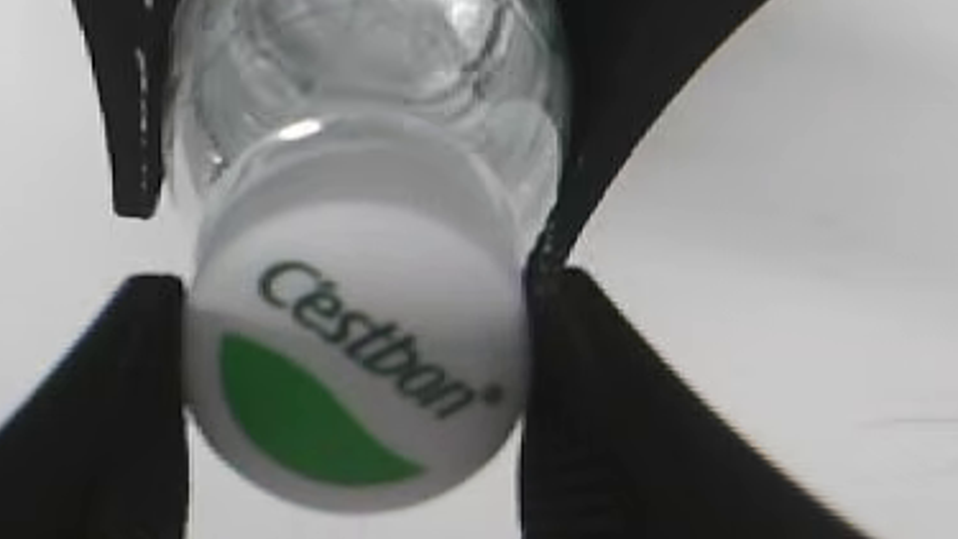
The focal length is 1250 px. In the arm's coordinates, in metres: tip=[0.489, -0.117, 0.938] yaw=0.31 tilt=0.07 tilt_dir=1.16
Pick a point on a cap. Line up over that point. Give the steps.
Cap: pixel (356, 379)
Spot straight below the gripper: (356, 369)
Offset right in the image: about -0.001 m
Offset up in the image: about 0.010 m
Image right, in the arm's axes = (cos(yaw), sin(yaw)) = (cos(0.31), sin(0.31)) = (0.952, 0.305)
Image up, in the arm's axes = (-sin(yaw), cos(yaw)) = (-0.305, 0.952)
Move = offset right * image right + offset up * image up = -0.001 * (0.952, 0.305) + 0.010 * (-0.305, 0.952) = (-0.004, 0.009) m
New position = tip + move = (0.489, -0.117) + (-0.004, 0.009) = (0.485, -0.108) m
Length of the move = sqrt((-0.004)^2 + 0.009^2) = 0.010 m
Already lined up (within 0.02 m)? 0.010 < 0.02, so yes
